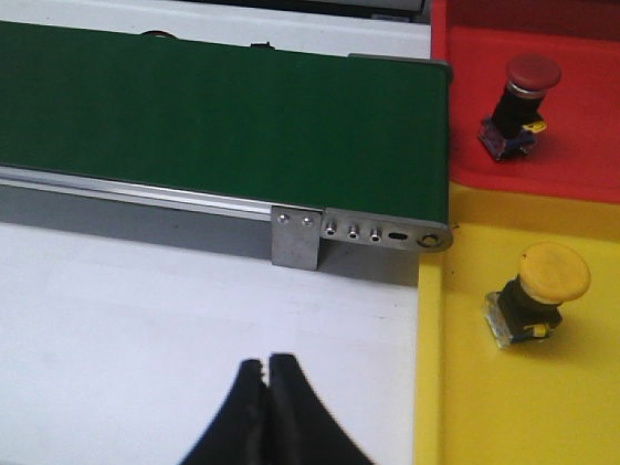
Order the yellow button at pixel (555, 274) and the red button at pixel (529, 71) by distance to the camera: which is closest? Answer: Looks like the yellow button.
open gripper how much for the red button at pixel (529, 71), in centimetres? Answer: It's about 3.7 cm across.
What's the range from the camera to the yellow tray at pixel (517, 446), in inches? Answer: Estimated at 12.8 in.
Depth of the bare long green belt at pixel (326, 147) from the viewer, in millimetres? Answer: The depth is 371 mm.
